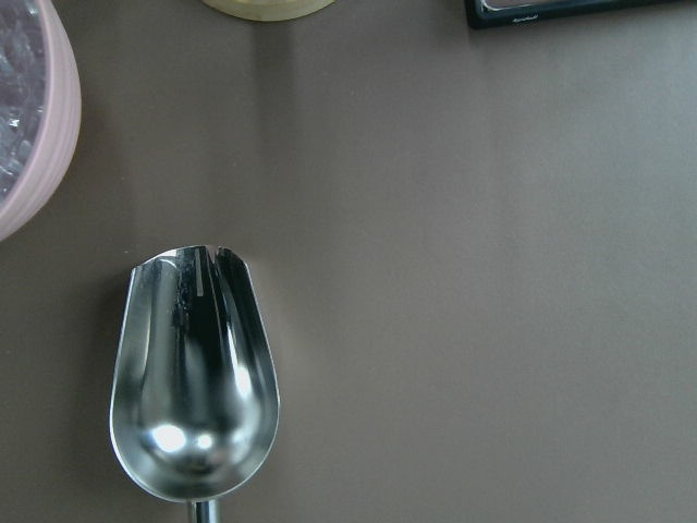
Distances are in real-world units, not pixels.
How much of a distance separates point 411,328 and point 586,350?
4.74 inches

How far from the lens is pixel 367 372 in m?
0.334

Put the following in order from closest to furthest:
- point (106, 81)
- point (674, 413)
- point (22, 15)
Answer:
1. point (22, 15)
2. point (106, 81)
3. point (674, 413)

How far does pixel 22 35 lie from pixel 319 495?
323mm

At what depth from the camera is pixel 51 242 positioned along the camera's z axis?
32.2 centimetres

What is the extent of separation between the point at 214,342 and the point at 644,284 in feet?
0.942

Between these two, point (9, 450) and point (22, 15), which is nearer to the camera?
point (22, 15)

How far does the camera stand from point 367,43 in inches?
12.89

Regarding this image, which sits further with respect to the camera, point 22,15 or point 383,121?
point 383,121

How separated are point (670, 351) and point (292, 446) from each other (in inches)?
10.40

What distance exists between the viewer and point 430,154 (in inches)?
13.05

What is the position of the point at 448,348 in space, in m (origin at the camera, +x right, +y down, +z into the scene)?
(0.065, 0.059, 0.336)

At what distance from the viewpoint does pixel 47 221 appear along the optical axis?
12.66 inches

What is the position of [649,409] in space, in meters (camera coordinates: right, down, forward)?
(0.205, 0.102, 0.344)

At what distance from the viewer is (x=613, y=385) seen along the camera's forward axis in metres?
0.342

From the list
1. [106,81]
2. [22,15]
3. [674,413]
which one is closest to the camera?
[22,15]

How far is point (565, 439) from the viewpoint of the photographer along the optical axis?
34.1cm

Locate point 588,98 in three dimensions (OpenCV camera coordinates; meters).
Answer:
(0.159, -0.107, 0.335)

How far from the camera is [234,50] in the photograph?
324 millimetres

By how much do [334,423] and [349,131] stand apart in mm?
193

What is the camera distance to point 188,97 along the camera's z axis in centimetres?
32.3

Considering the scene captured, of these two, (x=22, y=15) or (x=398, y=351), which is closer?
(x=22, y=15)

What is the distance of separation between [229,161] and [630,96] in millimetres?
270
